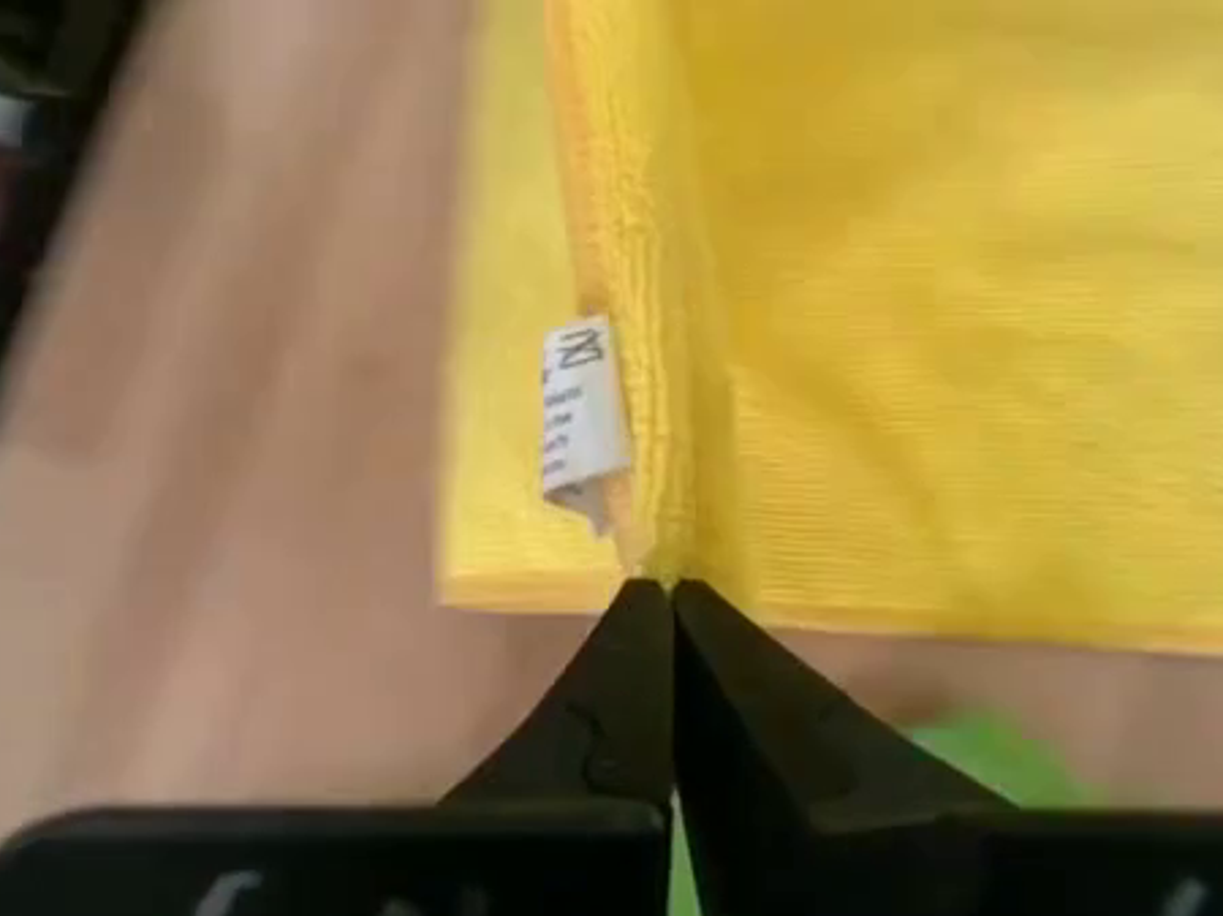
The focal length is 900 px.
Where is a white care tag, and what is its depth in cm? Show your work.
Pixel: (582, 452)
Opposite edges: (544, 425), (623, 425)
Span in pixels = 623 - 544 = 79 px
True span ≈ 1.2 cm
Distance = focal length * true span / span in pixels = 900 * 1.2 / 79 = 13.7 cm
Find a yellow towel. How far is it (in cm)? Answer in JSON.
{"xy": [996, 243], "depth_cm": 21.2}
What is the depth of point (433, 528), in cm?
23.7
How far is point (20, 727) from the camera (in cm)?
26.0
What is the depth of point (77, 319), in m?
0.278
